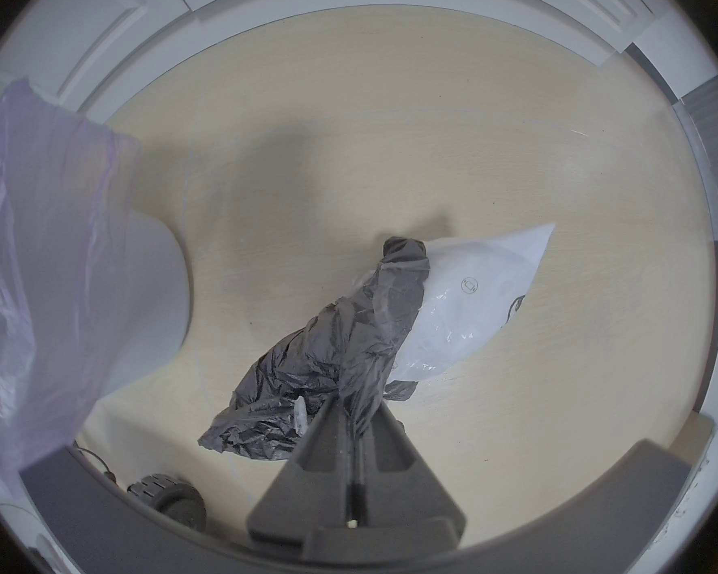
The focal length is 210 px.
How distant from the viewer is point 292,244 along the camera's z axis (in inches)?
6.86

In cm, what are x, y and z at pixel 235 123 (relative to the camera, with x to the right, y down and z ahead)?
(-13.7, -18.2, 17.3)

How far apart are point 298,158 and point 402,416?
0.258 metres

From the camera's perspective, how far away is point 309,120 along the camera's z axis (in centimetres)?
17.0

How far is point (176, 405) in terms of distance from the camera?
0.592 feet

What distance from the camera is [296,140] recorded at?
0.564 ft

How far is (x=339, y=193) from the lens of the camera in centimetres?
17.2

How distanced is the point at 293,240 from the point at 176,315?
0.466 feet

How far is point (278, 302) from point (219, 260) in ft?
0.251

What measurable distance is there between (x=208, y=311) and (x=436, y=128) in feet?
0.945

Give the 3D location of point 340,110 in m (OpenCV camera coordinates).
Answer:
(-0.016, -0.174, 0.169)

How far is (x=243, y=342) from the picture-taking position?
0.177m

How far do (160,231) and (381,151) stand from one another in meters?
0.237

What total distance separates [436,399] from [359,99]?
301 mm

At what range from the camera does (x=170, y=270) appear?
0.527 feet

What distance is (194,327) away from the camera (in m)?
0.181

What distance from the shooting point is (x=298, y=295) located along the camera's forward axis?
0.571ft

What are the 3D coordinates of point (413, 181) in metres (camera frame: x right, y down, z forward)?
(0.049, -0.092, 0.169)
